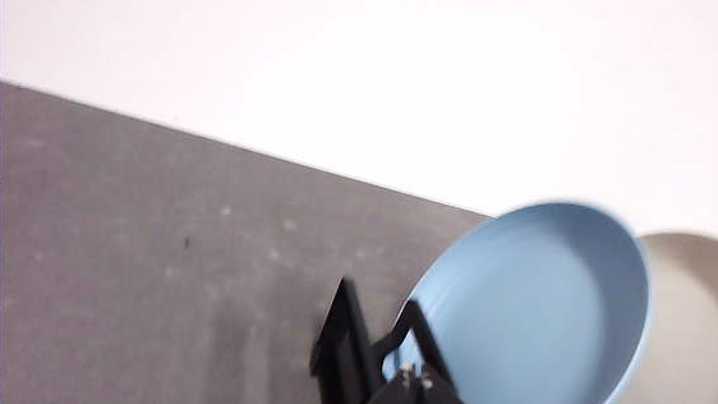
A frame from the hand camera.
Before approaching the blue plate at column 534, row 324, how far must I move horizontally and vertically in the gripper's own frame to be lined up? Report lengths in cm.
8.2 centimeters right and 10.5 centimeters down

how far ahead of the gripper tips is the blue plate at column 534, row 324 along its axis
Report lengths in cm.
24.6 centimeters

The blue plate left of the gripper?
no

